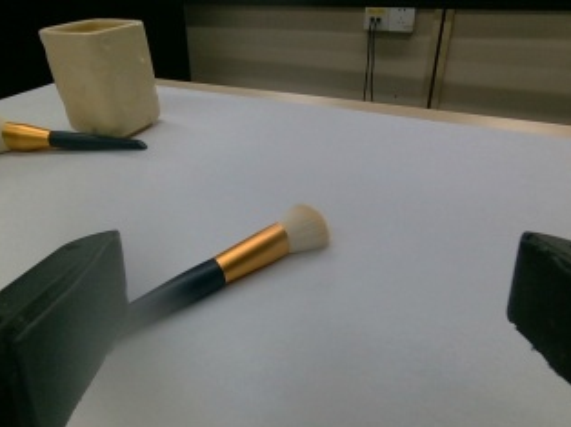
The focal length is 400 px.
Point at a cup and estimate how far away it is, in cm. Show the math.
Position in the image: (99, 53)
Opposite edges: (56, 88), (151, 67)
Size in pixels = √((151 − 56)² + (88 − 67)²) = 97 px
Actual size ≈ 9.7 cm
Depth = focal length × actual size ÷ size in pixels = 400 × 9.7 ÷ 97 = 40.0 cm
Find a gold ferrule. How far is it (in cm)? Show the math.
Position in the image: (264, 248)
Opposite edges: (223, 268), (286, 236)
Size in pixels = √((286 − 223)² + (268 − 236)²) = 71 px
Actual size ≈ 4.3 cm
Depth = focal length × actual size ÷ size in pixels = 400 × 4.3 ÷ 71 = 24.2 cm
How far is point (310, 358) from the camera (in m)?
0.187
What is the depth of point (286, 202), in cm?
30.4
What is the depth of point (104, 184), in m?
0.341
